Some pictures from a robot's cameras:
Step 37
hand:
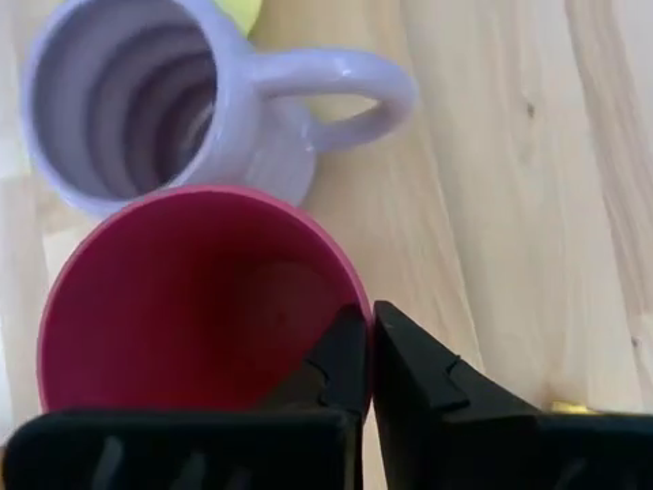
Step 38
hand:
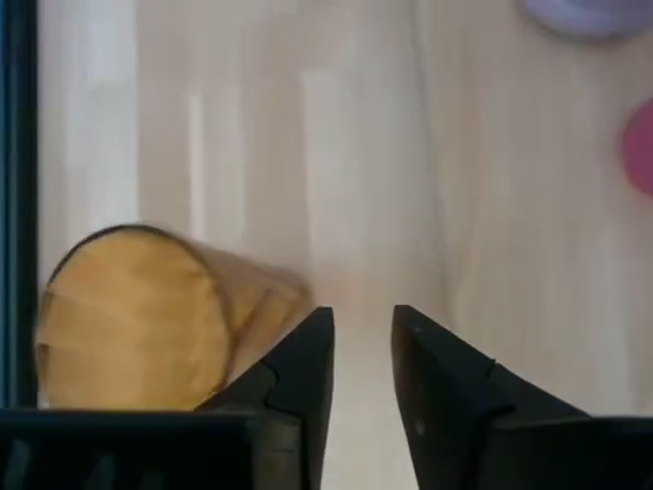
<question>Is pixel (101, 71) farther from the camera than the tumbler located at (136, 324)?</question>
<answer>yes</answer>
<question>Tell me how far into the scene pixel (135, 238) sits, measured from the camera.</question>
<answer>18.2 cm</answer>
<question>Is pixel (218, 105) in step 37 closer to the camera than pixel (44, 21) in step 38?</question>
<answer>yes</answer>
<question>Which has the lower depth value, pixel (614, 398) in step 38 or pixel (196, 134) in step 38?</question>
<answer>pixel (614, 398) in step 38</answer>
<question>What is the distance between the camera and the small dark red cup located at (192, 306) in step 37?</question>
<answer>14.9 cm</answer>
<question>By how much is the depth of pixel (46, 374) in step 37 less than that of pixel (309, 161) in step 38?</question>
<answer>22.2 cm</answer>
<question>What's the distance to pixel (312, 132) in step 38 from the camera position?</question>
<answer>32.3 cm</answer>
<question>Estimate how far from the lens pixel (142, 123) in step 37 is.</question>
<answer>19.9 cm</answer>
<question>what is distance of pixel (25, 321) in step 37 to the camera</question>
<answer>32.9 cm</answer>
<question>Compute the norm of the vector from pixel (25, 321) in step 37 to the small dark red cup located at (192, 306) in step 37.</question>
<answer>25.8 cm</answer>
